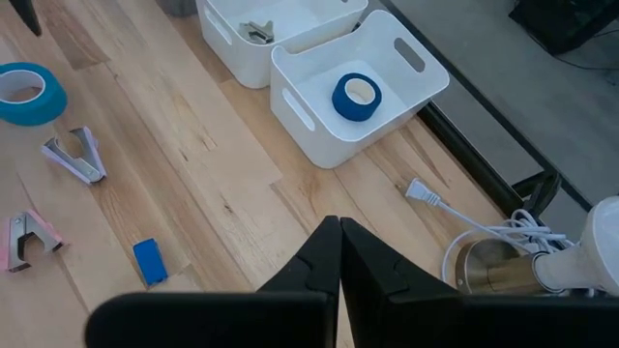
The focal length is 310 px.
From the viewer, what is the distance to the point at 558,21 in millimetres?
2098

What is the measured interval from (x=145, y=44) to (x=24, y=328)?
32.1 centimetres

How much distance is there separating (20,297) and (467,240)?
45.2cm

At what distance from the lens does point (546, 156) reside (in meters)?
1.73

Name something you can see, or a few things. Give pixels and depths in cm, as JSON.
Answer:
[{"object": "blue tape roll", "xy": [355, 97], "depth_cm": 41.2}, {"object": "white bin", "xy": [406, 68], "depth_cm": 42.9}]

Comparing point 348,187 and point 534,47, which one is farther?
point 534,47

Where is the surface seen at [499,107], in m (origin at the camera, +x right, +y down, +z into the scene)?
(1.093, -0.388, 1.812)

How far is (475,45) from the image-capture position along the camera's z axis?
2019 mm

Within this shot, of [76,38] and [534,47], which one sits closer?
[76,38]

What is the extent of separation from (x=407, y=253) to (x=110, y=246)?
1.007 feet

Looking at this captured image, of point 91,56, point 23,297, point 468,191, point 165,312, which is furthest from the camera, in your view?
point 468,191

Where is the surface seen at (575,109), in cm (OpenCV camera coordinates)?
(169.2, -41.6, 199.1)

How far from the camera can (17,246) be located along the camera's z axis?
0.26 metres

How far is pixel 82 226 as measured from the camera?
29.2 cm

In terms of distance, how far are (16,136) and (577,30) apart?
9.265 feet

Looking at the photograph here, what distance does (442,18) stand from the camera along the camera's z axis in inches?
81.59

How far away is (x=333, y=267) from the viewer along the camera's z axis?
0.07m

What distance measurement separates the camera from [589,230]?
238 millimetres
